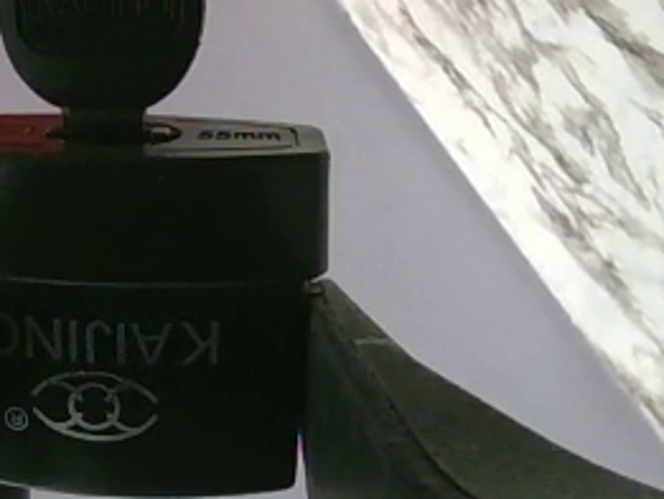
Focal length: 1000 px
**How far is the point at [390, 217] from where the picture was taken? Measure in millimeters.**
around 732mm

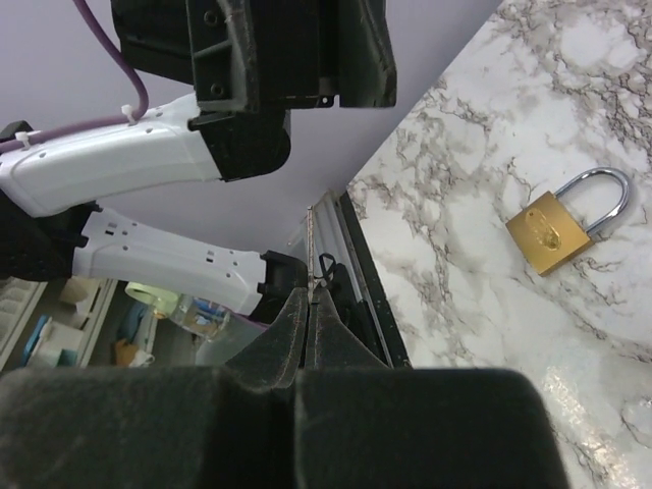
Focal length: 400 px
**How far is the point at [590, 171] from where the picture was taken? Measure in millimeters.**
around 357mm

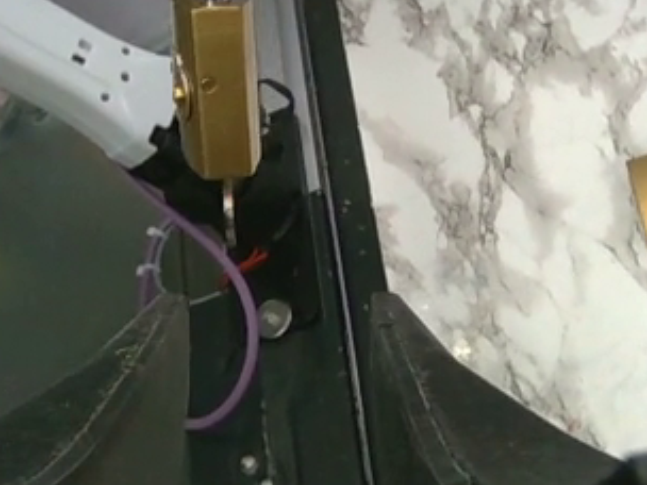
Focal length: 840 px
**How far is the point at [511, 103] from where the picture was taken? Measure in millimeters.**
around 590mm

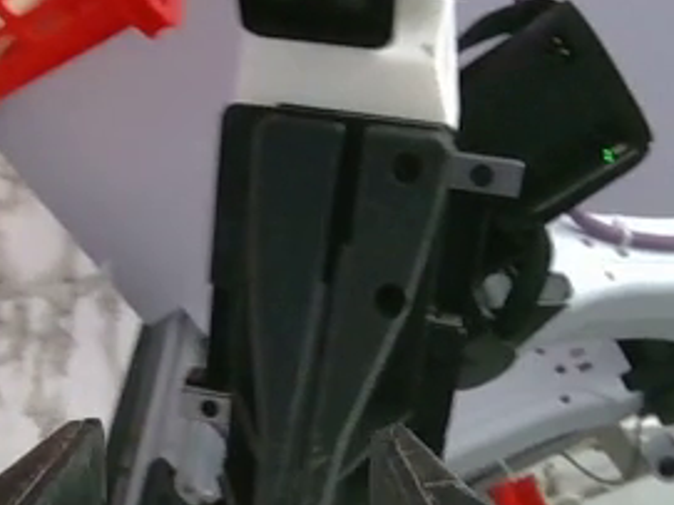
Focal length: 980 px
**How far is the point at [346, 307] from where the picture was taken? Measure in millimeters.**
around 235mm

